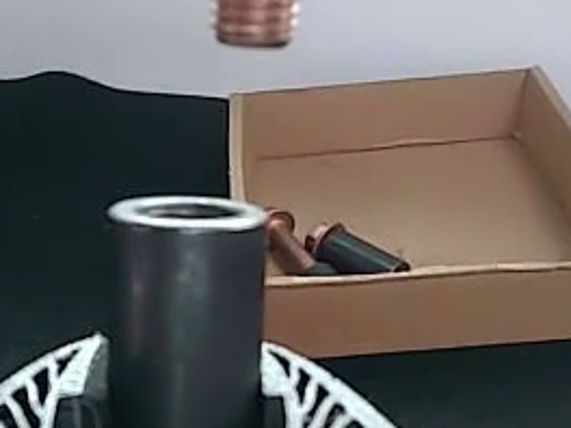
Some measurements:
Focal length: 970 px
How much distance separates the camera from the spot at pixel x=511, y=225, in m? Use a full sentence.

The camera is separated from the spot at pixel x=511, y=225 by 0.440m.

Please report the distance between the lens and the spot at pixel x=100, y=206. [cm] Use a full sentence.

Along the camera's viewing axis, the spot at pixel x=100, y=206 is 48.0cm out.

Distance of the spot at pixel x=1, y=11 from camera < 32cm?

Nope

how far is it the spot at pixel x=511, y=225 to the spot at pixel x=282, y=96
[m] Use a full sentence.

The segment joining the spot at pixel x=511, y=225 and the spot at pixel x=282, y=96 has a length of 0.126m.

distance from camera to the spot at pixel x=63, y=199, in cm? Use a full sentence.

The z-distance from the camera to the spot at pixel x=63, y=199 is 48.7cm.

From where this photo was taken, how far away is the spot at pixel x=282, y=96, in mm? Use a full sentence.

The spot at pixel x=282, y=96 lies at roughly 478mm from the camera.

